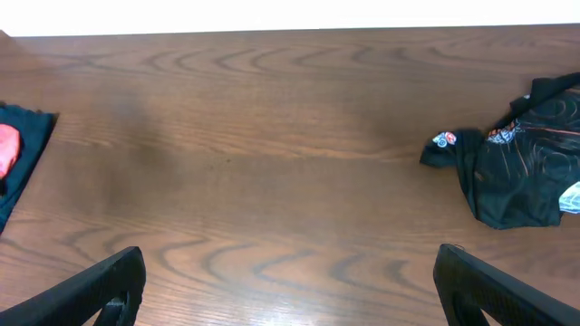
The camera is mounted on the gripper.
The camera sees the crumpled black jersey located at (520,172) at a depth of 46.3 cm.
Comparing point (274,109) with point (359,186), the object at greater depth is point (274,109).
The z-distance from the camera to point (337,129) is 61.0 cm.
